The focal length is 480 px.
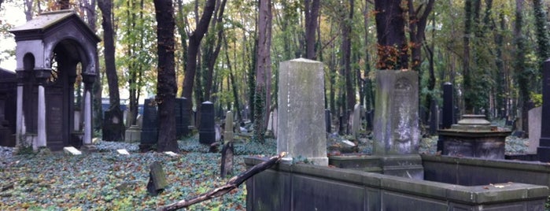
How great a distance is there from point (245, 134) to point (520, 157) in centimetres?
1480

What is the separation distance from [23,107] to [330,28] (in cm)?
3275

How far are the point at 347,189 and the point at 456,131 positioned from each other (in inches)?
289

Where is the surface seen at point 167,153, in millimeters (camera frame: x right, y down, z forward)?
(-3349, 1479, 14828)

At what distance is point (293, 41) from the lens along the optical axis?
1821 inches

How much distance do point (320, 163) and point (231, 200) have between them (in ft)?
6.42

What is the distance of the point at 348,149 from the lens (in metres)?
15.2

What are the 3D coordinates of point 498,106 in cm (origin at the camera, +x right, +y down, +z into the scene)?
(2208, 12, 4716)

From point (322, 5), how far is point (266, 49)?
335 inches

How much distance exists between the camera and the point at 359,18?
32.7m

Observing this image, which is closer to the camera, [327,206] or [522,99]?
[327,206]

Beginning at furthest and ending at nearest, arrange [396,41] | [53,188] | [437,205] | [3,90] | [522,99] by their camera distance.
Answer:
[522,99], [3,90], [396,41], [53,188], [437,205]

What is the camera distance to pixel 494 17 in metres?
34.9

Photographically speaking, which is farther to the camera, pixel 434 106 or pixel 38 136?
pixel 434 106

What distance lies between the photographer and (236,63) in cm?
5000

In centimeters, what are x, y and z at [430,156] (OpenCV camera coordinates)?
(264, 87, 814)

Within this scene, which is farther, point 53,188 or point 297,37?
point 297,37

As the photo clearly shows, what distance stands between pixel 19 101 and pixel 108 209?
9962mm

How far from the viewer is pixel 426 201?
14.9ft

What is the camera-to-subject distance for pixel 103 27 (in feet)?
69.7

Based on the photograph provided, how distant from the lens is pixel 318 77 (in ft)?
22.7

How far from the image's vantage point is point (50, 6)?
21.5 metres

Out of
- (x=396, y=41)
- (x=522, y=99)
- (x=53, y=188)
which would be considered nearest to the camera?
(x=53, y=188)
